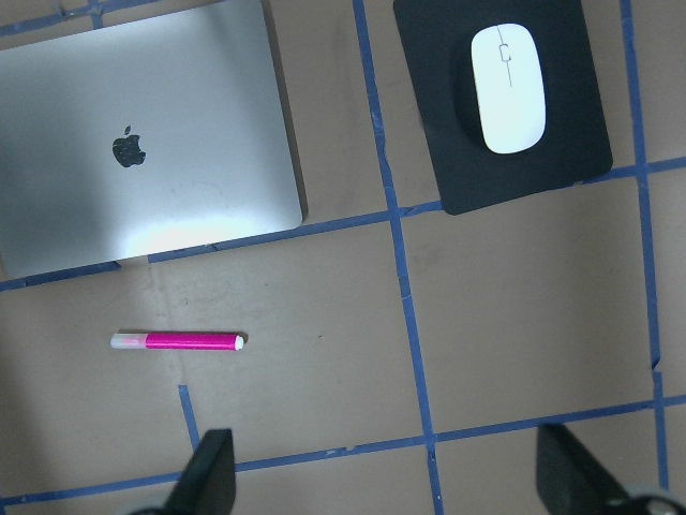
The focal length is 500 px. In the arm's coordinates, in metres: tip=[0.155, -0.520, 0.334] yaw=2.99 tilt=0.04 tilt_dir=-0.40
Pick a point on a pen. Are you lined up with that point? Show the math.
Pen: pixel (122, 340)
Spot straight below the gripper: (370, 279)
Error right in the picture ~ -0.256 m
Error up in the picture ~ -0.057 m
Picture right, in the arm's axes = (cos(yaw), sin(yaw)) = (cos(2.99), sin(2.99)) = (-0.989, 0.151)
Picture up, in the arm's axes = (-sin(yaw), cos(yaw)) = (-0.151, -0.989)
Move = error right * picture right + error up * picture up = -0.256 * (-0.989, 0.151) + (-0.057) * (-0.151, -0.989) = (0.262, 0.018) m
New position = tip + move = (0.155, -0.520) + (0.262, 0.018) = (0.417, -0.502) m
Length of the move = sqrt(0.262**2 + 0.018**2) = 0.263 m
Lined up (within 0.02 m)? 0.263 >= 0.02, so no
